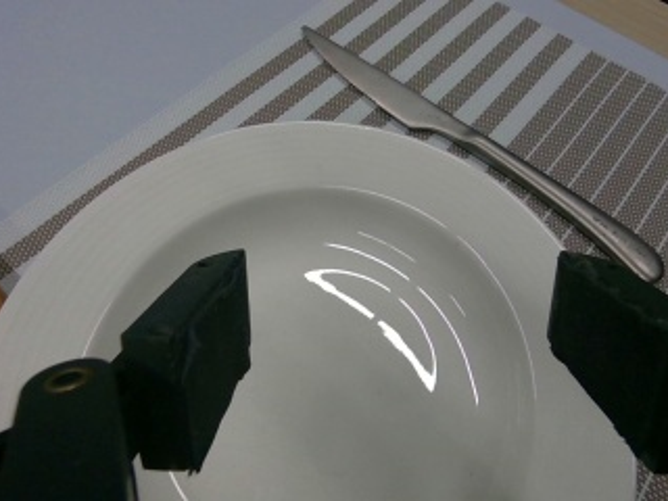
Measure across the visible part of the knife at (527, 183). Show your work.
Real size ~ 22.1 cm
Opposite edges: (307, 41), (663, 271)
Apparent size = sqrt((663 - 307)**2 + (271 - 41)**2) = 424 px
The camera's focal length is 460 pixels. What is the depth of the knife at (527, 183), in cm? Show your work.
Distance = focal length * real size / apparent size = 460 * 22.1 / 424 = 24.0 cm
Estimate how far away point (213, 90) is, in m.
0.246
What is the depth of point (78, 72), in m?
0.248
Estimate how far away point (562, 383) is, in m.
0.152
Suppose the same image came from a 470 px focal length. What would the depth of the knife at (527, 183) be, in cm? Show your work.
Distance = focal length * real size / apparent size = 470 * 22.1 / 424 = 24.5 cm
